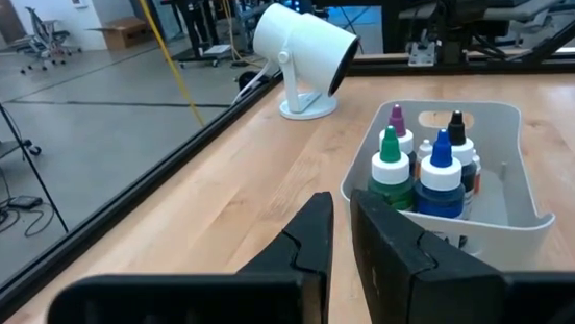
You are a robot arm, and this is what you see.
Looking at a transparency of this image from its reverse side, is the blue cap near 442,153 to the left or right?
Left
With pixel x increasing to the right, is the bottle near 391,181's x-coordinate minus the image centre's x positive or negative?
Positive
